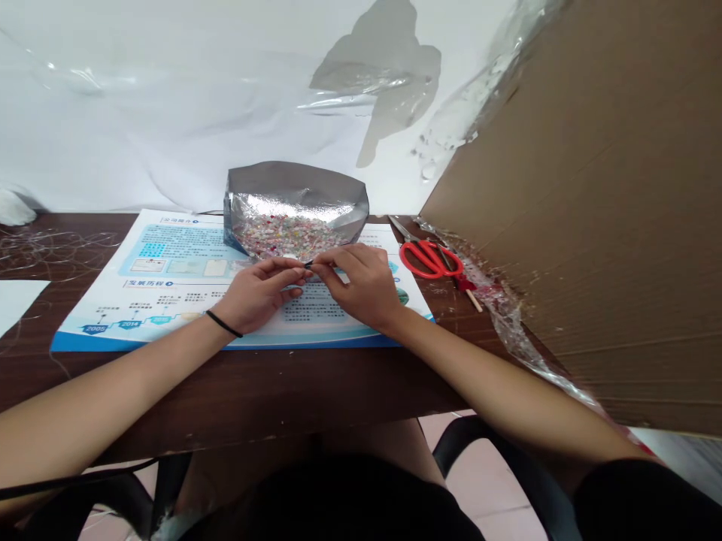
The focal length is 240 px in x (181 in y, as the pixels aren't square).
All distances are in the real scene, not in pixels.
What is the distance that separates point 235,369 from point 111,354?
127mm

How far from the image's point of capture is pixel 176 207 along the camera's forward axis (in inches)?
12.33

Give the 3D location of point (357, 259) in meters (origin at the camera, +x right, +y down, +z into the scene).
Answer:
(-0.004, -0.014, 0.231)

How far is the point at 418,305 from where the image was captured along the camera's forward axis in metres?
0.35

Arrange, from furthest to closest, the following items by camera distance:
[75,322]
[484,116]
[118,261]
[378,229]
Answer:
[378,229]
[484,116]
[118,261]
[75,322]

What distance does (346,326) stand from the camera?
11.53 inches

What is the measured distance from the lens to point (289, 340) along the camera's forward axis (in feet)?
0.83

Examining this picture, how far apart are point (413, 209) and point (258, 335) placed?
16.20 inches

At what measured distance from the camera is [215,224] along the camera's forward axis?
1.162 ft

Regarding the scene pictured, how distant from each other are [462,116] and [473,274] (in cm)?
28.5

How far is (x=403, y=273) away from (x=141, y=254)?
37.8cm

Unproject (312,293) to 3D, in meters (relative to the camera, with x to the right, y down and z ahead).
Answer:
(-0.064, 0.041, 0.315)

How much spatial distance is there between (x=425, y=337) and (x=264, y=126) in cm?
36.8

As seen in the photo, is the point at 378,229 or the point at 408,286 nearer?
the point at 408,286

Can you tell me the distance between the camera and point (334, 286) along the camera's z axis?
0.25m

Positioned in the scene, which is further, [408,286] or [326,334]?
[408,286]

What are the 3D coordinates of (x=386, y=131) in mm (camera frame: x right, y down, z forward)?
(31, -244, 332)

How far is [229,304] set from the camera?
212 mm

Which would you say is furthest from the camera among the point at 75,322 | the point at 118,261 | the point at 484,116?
the point at 484,116

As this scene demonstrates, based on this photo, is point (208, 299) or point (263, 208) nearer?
point (208, 299)

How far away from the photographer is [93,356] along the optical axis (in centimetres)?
18.7

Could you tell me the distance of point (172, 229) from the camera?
0.32 metres

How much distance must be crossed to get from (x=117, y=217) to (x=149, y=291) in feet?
0.86
